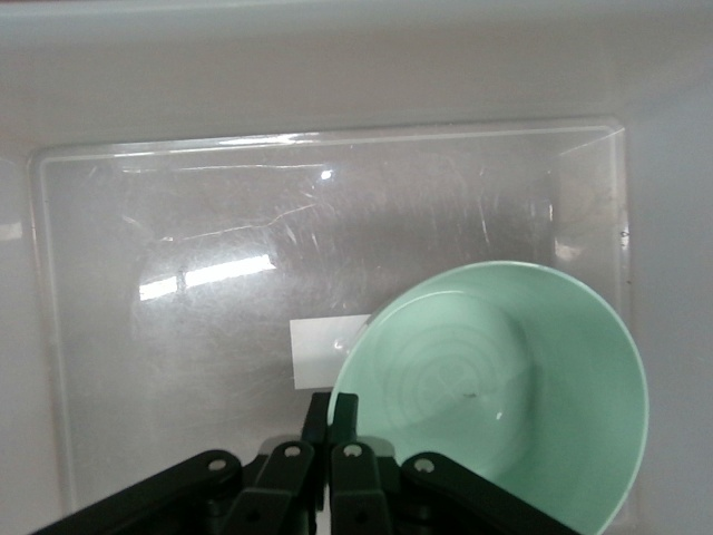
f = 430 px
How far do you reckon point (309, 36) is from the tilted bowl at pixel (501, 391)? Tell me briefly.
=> I'd say 168mm.
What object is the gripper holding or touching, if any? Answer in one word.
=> Bowl
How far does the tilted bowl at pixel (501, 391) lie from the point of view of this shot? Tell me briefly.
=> 203mm, roughly.
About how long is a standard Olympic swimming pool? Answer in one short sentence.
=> An Olympic swimming pool is 50 metres long.
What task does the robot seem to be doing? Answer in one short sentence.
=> It seems to be picking up or placing a green bowl in a plastic bin.
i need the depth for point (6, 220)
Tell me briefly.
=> It's roughly 194mm from the lens.
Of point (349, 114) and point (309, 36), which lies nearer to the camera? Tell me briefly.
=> Closer: point (309, 36)
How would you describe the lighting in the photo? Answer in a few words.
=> Indoor light with bright reflections
